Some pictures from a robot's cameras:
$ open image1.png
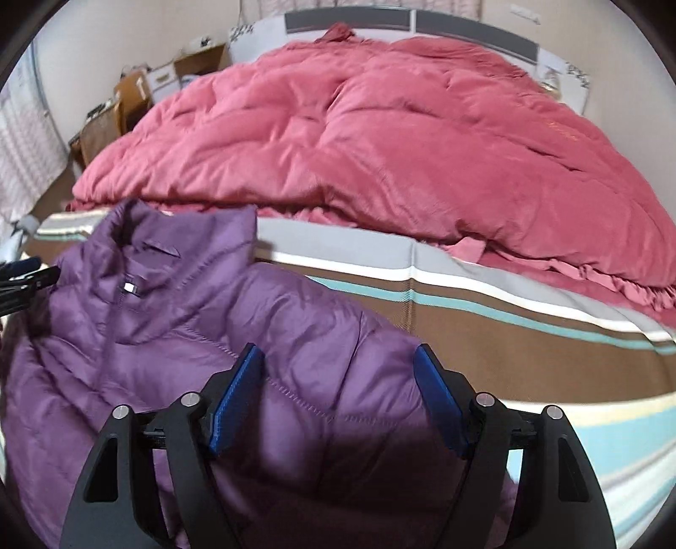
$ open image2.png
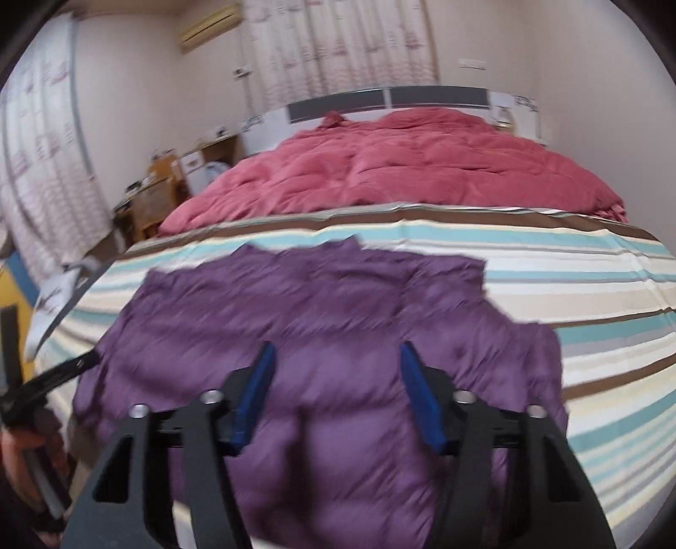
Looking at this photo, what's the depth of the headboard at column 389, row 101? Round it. It's 180 cm away.
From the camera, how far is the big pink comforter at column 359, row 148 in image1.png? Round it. Close to 28 cm.
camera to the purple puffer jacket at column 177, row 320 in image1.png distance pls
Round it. I'd estimate 13 cm.
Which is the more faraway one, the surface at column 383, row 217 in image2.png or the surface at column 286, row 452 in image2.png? It's the surface at column 383, row 217 in image2.png.
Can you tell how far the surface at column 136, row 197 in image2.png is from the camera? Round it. Estimated at 123 cm.
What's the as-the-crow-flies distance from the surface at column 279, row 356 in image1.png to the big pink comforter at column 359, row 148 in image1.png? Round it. 26 cm
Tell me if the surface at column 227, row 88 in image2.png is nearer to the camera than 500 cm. yes
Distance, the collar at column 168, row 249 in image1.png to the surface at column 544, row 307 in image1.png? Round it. Approximately 27 cm.
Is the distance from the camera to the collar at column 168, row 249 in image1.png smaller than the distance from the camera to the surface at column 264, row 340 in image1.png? no
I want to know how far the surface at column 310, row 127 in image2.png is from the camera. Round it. It's roughly 207 cm from the lens.
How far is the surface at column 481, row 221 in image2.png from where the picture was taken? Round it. It's 37 cm away.
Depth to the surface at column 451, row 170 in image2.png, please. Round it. It's 63 cm away.
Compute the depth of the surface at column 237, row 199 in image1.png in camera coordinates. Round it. The camera is 28 cm from the surface at column 237, row 199 in image1.png.
